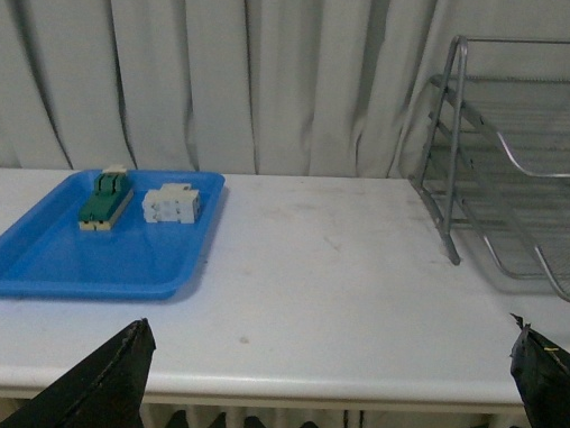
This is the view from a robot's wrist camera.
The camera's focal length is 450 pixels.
Question: What depth does the camera see the blue tray at pixel x=63, y=257 at? Report lengths in mm. Return JSON.
Answer: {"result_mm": 581}

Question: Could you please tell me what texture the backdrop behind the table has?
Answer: It is a pale grey curtain hanging in vertical folds.

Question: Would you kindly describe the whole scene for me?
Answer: A white tabletop stands in front of a pale grey curtain, with a blue tray holding two small block-like objects on the left. A grey metal wire rack stands on the right. Two dark gripper fingers reach in from the bottom corners.

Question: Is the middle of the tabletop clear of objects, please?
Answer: Yes, it's clear.

